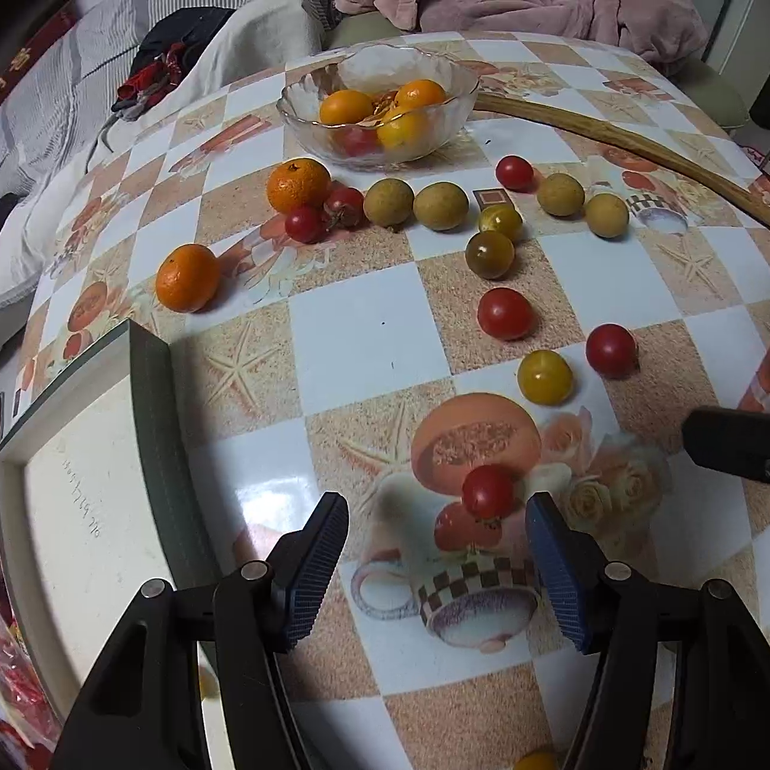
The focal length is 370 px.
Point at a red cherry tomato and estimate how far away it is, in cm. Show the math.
Position in the image: (507, 316)
Edges: (505, 287), (505, 340)
Size in pixels = 340 - 287 = 53 px
Physical size ≈ 2.2 cm
Distance from the camera = focal length · physical size / size in pixels = 370 · 2.2 / 53 = 15.4 cm
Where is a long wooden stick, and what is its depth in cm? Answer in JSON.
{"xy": [596, 129], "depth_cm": 19.6}
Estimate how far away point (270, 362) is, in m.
0.158
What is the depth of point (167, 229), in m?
0.188
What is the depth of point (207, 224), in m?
0.186
